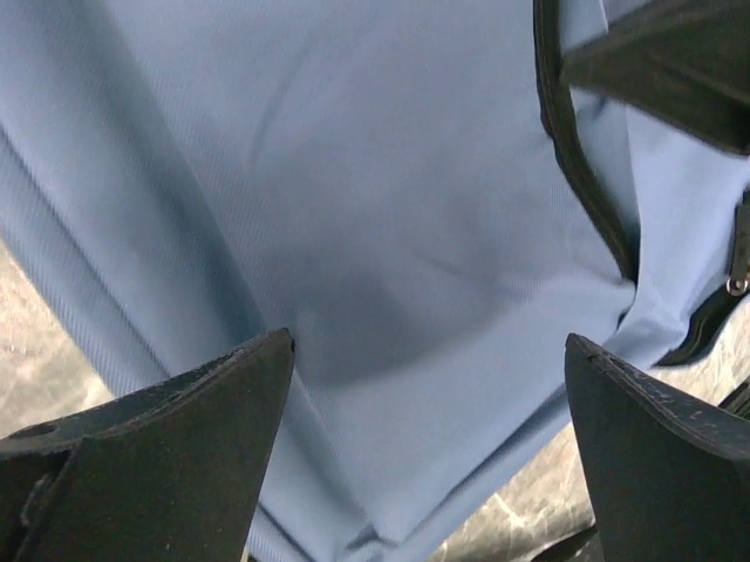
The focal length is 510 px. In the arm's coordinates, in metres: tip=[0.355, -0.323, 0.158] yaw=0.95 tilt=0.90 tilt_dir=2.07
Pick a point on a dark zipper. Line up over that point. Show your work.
Dark zipper: at (716, 309)
Where the gripper would land: (360, 312)
Gap right in the picture: about 0.217 m
Gap up in the picture: about -0.013 m
Picture right, in the arm's axes = (cos(yaw), sin(yaw)) = (cos(0.95), sin(0.95)) = (0.582, 0.813)
Picture up, in the arm's axes = (-sin(yaw), cos(yaw)) = (-0.813, 0.582)
Move = gap right * picture right + gap up * picture up = 0.217 * (0.582, 0.813) + (-0.013) * (-0.813, 0.582) = (0.137, 0.169) m
New position = tip + move = (0.355, -0.323) + (0.137, 0.169) = (0.492, -0.154) m
Distance to move = sqrt(0.137^2 + 0.169^2) = 0.218 m
Lined up before the move (within 0.02 m)? 0.218 >= 0.02, so no
